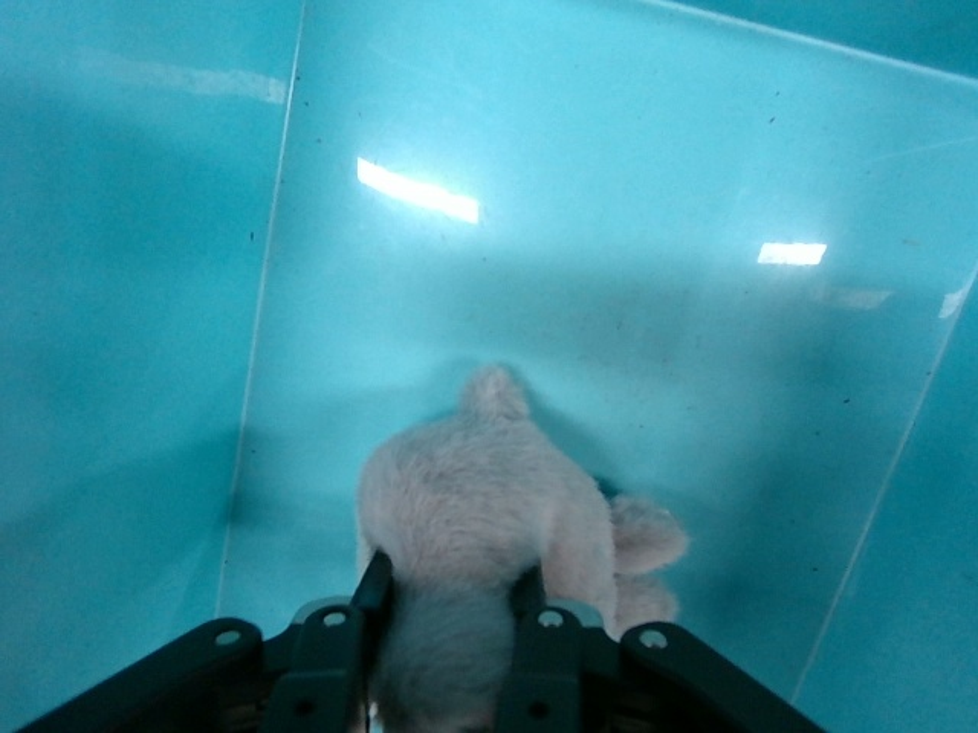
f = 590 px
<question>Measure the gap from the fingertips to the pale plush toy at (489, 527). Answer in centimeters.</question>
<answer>3.5</answer>
